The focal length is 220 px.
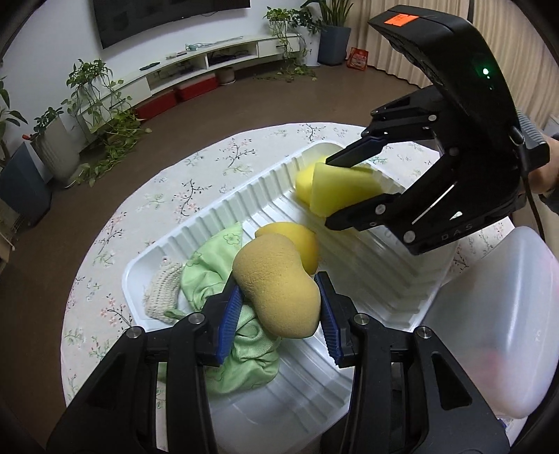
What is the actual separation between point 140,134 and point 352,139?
1480 mm

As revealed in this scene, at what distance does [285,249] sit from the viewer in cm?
10.9

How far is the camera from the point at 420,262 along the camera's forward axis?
18.0cm

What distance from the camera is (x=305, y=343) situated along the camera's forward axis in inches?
5.82

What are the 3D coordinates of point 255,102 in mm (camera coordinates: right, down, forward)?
(-157, -845, 1339)

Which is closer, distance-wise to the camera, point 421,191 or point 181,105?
point 421,191

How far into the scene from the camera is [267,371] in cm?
10.9

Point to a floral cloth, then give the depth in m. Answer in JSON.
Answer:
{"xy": [168, 195], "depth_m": 0.239}

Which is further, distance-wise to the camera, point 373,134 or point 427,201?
point 373,134

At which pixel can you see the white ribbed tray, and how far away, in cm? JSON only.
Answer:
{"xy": [223, 210], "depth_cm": 19.6}

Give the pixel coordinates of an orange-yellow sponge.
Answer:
(296, 240)

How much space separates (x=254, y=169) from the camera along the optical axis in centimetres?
26.0

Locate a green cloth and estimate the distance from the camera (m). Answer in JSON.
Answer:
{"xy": [213, 272], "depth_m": 0.141}

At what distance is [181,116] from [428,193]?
5.266 ft

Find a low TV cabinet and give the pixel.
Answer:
[209, 59]

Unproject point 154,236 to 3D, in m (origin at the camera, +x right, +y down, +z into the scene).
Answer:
(-0.134, 0.014, 0.207)

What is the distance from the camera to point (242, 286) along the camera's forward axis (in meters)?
0.11

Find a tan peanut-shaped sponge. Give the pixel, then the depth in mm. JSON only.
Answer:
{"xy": [276, 286], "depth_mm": 99}

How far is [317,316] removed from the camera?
0.10m

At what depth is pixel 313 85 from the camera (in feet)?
5.04

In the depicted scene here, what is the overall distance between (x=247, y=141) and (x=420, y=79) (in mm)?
2786

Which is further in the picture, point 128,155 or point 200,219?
point 128,155

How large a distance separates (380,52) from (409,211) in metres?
2.97
